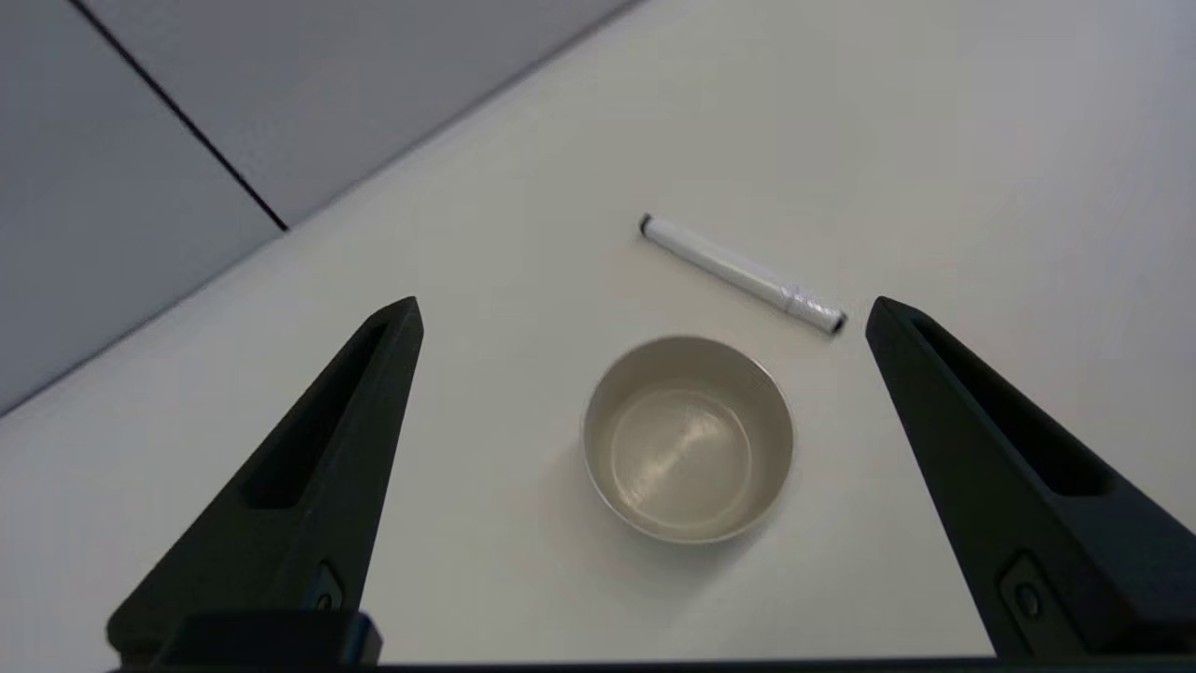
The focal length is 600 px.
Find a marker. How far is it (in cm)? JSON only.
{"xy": [744, 273], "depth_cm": 40.7}
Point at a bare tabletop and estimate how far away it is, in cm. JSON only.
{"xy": [933, 140], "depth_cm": 45.0}
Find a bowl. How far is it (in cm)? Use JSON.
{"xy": [689, 440], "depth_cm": 36.7}
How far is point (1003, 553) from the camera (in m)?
0.080
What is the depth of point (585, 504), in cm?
36.2
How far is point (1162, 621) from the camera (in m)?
0.060
